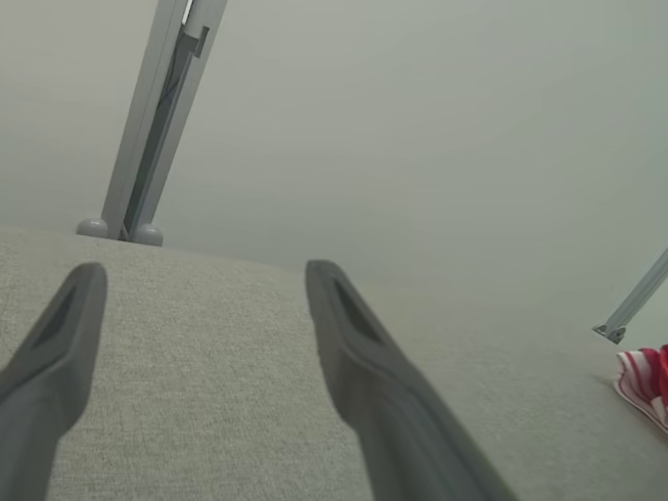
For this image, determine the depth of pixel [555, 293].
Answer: 1053 millimeters.
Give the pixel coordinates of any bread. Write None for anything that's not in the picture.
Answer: None
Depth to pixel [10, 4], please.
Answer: 430 millimeters.
